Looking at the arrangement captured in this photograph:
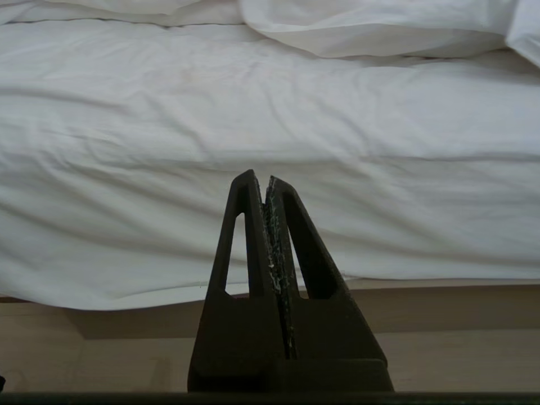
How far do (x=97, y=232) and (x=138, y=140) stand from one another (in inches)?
5.97

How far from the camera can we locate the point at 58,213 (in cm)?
46.3

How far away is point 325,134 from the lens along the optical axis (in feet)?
1.46

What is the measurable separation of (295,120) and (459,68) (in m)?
0.26

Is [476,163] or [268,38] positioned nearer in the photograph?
[476,163]

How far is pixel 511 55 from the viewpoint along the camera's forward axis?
55.0cm

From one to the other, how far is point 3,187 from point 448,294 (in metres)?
0.88

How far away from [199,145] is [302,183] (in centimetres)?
13.6

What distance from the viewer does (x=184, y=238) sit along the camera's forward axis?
49.7cm

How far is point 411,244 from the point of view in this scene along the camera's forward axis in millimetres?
526

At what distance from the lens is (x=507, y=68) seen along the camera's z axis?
53.2 centimetres

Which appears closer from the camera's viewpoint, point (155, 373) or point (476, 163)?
point (476, 163)

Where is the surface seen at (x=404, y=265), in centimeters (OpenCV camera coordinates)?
(19.6, 9.3, 55.7)

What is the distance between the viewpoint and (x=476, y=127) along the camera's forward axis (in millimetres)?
464

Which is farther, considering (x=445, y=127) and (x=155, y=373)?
(x=155, y=373)

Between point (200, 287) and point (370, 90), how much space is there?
366 mm

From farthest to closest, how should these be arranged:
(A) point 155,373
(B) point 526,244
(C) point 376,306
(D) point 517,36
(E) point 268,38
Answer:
(C) point 376,306, (A) point 155,373, (E) point 268,38, (B) point 526,244, (D) point 517,36

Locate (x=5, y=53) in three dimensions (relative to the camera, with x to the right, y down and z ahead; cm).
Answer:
(-42.2, -23.9, 54.7)

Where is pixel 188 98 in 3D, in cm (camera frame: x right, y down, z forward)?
(-10.3, -13.1, 45.5)

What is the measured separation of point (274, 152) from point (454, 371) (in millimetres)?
685

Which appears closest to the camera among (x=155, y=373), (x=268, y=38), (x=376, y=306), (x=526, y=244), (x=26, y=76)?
(x=26, y=76)

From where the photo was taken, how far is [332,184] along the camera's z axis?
46.5 cm

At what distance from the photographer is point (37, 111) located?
43.5 centimetres
